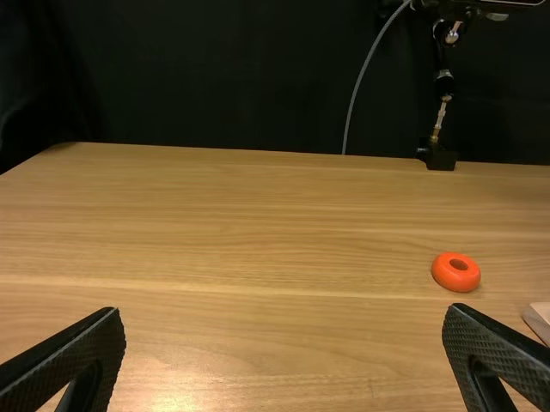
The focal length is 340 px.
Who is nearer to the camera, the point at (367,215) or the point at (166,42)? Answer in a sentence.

The closer one is the point at (367,215).

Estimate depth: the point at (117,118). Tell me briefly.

Close to 69.5 cm.

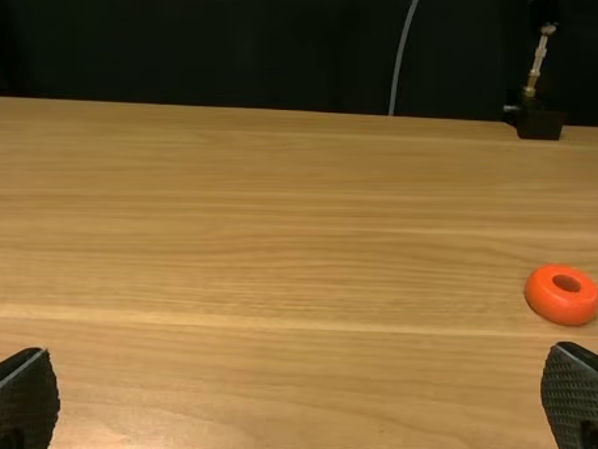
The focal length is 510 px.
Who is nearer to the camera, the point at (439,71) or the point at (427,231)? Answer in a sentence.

The closer one is the point at (427,231).

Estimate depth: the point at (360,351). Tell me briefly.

Close to 29.9 cm.

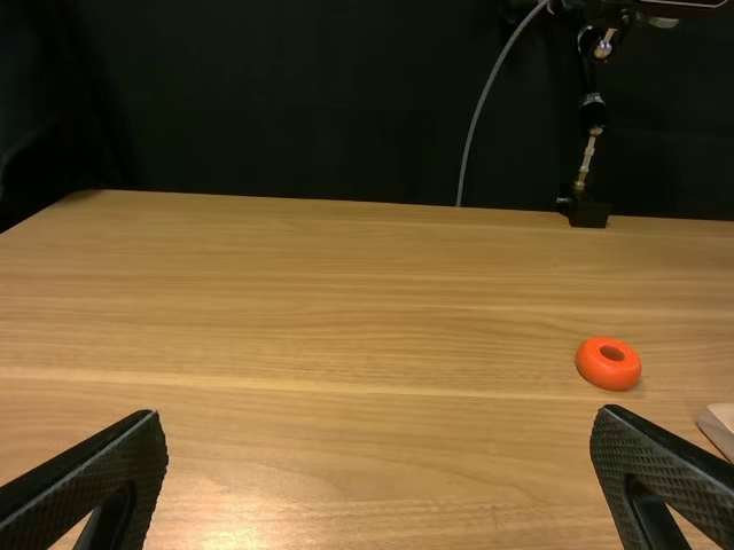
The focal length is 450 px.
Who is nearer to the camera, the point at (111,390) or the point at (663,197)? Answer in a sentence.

The closer one is the point at (111,390).

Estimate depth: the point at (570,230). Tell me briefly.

Close to 56.2 cm.

